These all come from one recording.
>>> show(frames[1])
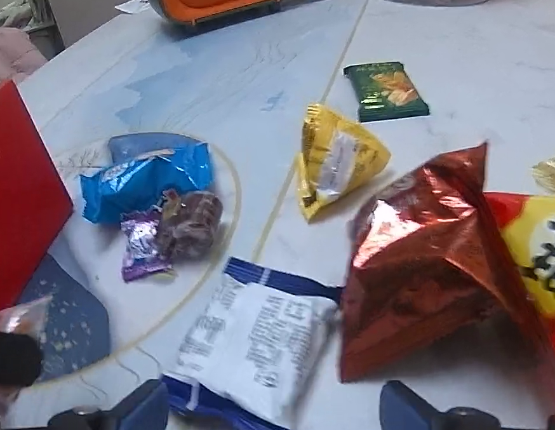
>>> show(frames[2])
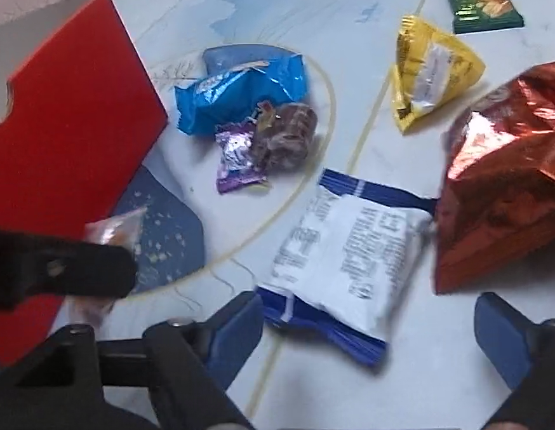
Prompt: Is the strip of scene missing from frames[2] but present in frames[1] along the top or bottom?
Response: top

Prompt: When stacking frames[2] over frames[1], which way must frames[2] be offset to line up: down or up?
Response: down

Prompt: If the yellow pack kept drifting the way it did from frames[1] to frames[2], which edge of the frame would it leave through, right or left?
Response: right

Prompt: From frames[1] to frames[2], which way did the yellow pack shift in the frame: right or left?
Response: right

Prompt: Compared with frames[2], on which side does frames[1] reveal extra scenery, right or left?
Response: right

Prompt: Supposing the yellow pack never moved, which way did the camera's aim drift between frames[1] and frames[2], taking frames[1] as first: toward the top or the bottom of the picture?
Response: the bottom

